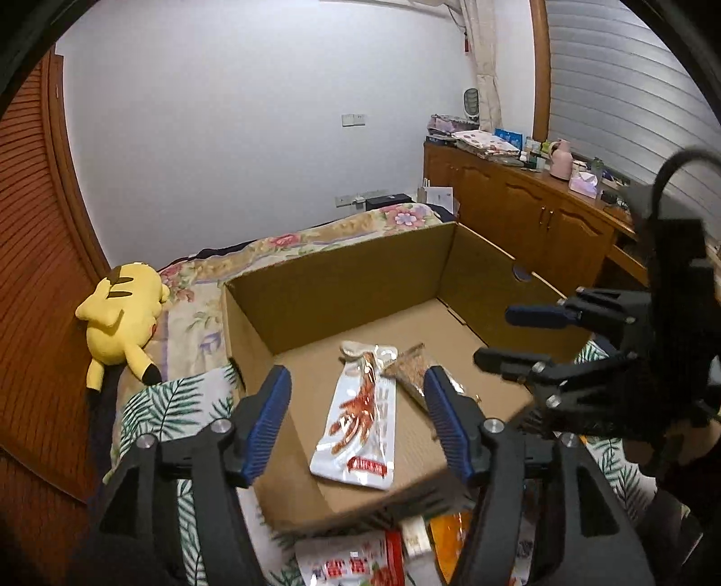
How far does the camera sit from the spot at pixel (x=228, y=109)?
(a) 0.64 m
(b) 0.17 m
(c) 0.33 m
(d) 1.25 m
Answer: (d) 1.25 m
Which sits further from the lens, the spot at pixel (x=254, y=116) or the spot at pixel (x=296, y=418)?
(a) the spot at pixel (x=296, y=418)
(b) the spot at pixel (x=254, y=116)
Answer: (b) the spot at pixel (x=254, y=116)
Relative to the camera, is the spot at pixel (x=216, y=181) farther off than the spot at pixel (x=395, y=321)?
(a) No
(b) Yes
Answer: (b) Yes
